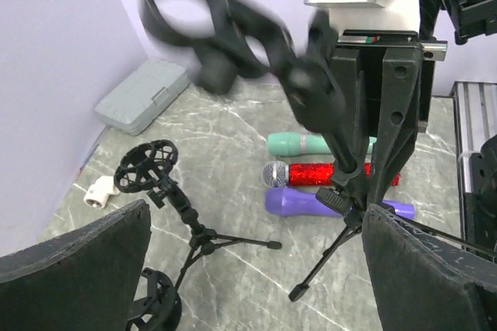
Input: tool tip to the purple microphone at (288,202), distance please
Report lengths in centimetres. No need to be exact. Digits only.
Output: 43
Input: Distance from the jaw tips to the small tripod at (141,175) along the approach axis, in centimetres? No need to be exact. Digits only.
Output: 21
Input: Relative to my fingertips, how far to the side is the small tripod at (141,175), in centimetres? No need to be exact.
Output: left 17
